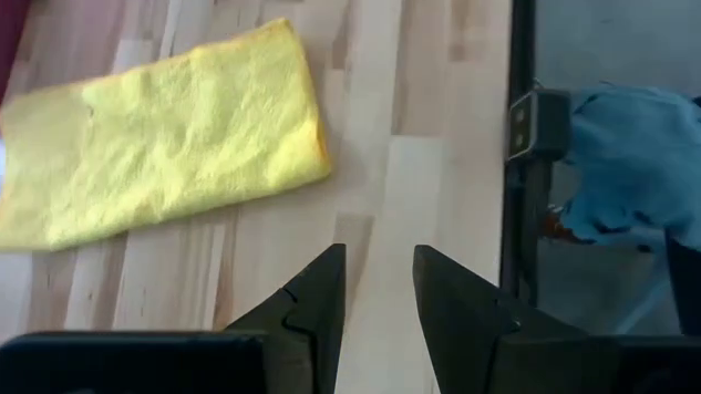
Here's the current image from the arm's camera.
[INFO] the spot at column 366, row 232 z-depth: 30 centimetres
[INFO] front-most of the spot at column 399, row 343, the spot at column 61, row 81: the spot at column 399, row 343
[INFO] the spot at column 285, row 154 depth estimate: 30 centimetres
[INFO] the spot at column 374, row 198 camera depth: 30 centimetres
